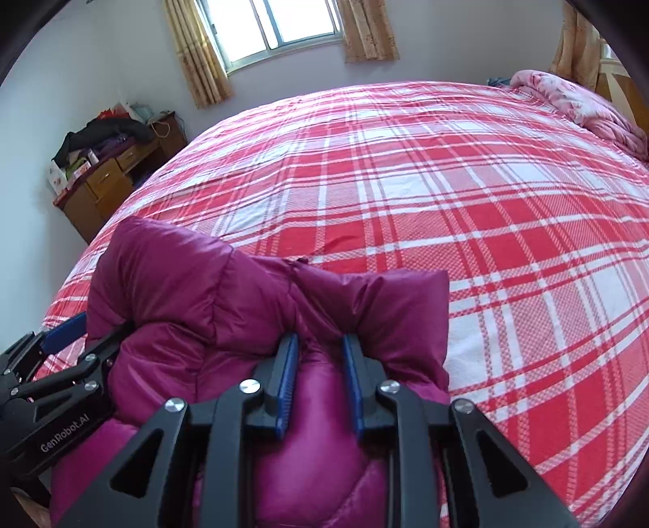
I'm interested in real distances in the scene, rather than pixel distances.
1. Distance between point [203, 451] and point [330, 225] please
A rough figure will do. Reply in plain English.
The direct distance between point [203, 451] and point [330, 225] works out to 18cm.
2. how far apart point [400, 312] and point [481, 111]
A rough figure will do. Reply in plain English.
A string stretched from point [400, 312] to point [481, 111] would measure 56cm.
3. Check whether the distance from the camera to point [481, 111] exceeds 10cm.
Yes.
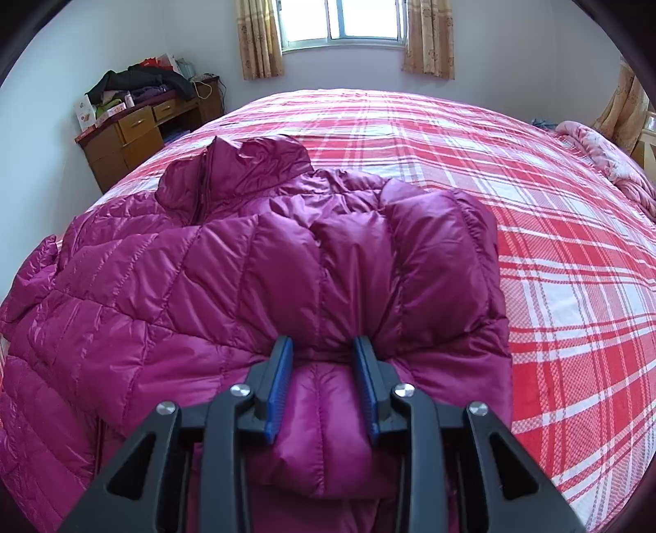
4. Distance between point [446, 256] and point [371, 225] please
A rough figure will do. Reply in plain English.
The direct distance between point [446, 256] and point [371, 225] works out to 4cm.
5. how far apart point [196, 115] and point [334, 427]
A rough figure will do. Reply in plain English.
A string stretched from point [196, 115] to point [334, 427] would measure 219cm.
6. Check whether the distance from the camera to point [213, 356] exceeds 6.7cm.
Yes.
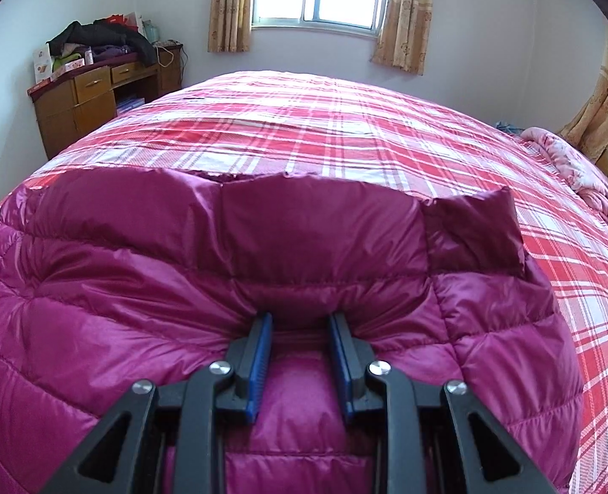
7. Distance between point [216, 53] and point [88, 263] please
A rough figure will do. Reply in plain English.
The direct distance between point [216, 53] and point [88, 263] works out to 219cm.
8. how far apart point [287, 412] and point [105, 146]
A rough figure will do. Reply in plain English.
A string stretched from point [287, 412] to point [105, 146] would measure 41cm.
9. Check whether the distance from the camera to point [216, 53] exceeds 80cm.
Yes.
